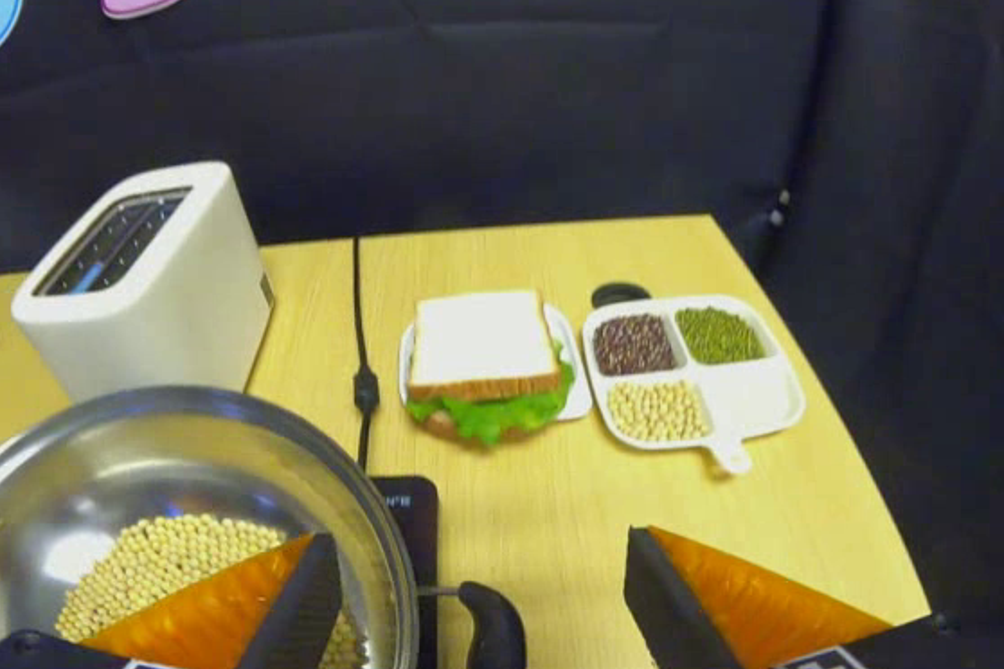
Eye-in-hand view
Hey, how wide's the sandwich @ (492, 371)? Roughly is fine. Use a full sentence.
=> Edge to edge, the sandwich @ (492, 371) spans 0.11 metres.
